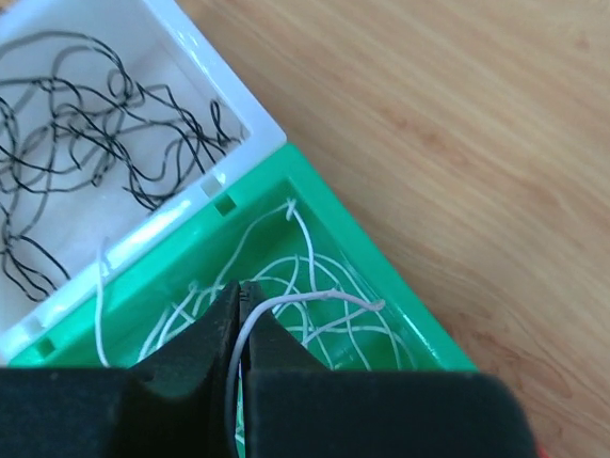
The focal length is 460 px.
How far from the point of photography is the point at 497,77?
10.21 inches

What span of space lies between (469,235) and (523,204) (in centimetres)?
3.2

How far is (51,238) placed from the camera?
0.24 meters

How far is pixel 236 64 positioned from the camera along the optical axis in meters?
0.26

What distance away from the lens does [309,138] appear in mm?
257

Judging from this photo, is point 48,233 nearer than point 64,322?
No

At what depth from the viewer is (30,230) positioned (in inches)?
9.62

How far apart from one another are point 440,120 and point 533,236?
7.8 centimetres

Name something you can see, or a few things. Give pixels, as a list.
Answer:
- single white wire [316,297]

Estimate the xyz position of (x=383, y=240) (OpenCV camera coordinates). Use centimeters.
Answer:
(4.1, 0.6, 25.1)

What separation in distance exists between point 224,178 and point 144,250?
0.04 metres

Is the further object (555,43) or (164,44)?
(555,43)

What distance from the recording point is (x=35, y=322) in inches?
6.67

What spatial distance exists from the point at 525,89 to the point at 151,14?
0.20m

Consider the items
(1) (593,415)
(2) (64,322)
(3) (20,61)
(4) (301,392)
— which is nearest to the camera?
(4) (301,392)

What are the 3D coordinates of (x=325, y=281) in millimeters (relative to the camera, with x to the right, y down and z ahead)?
(10, 26, 230)

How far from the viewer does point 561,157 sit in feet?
0.84

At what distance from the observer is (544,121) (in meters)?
0.26
